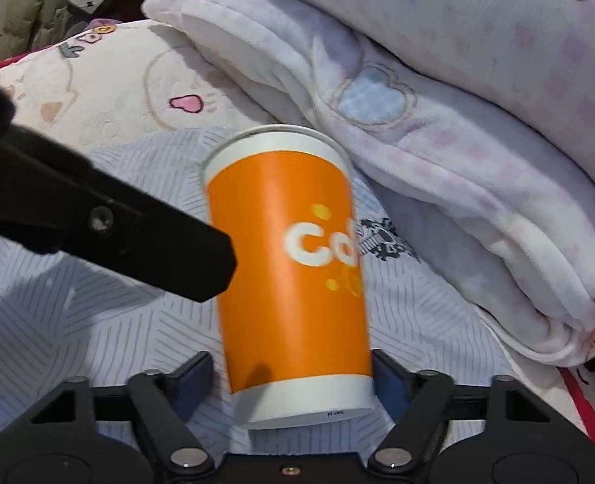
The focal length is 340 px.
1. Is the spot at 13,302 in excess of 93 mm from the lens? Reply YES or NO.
YES
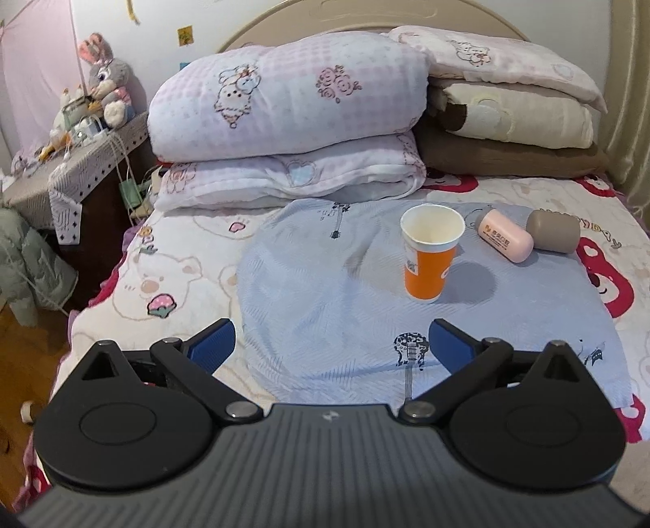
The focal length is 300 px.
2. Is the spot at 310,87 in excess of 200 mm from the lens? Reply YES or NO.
YES
